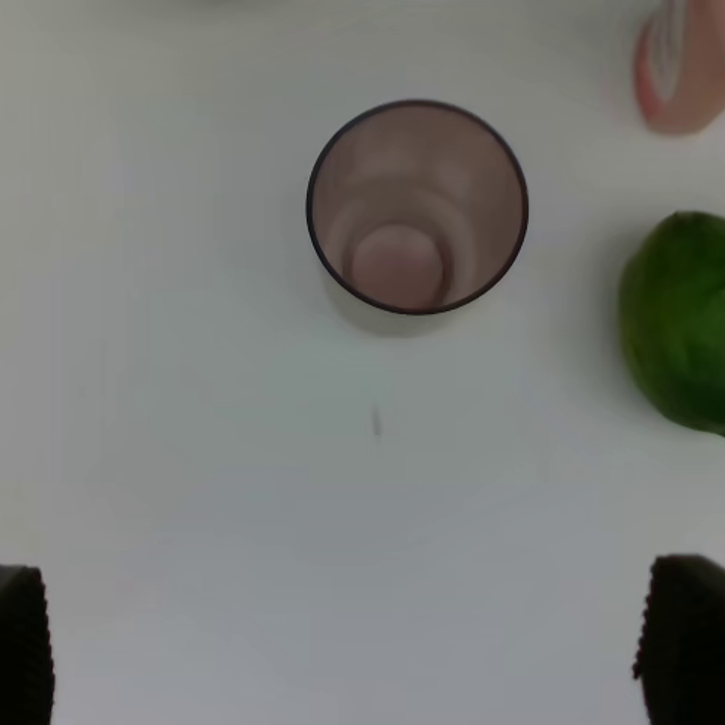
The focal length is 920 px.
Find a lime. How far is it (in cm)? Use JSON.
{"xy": [706, 323], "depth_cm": 31.5}
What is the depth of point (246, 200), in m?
0.390
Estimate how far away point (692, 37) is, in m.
0.329
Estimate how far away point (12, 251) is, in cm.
39.3
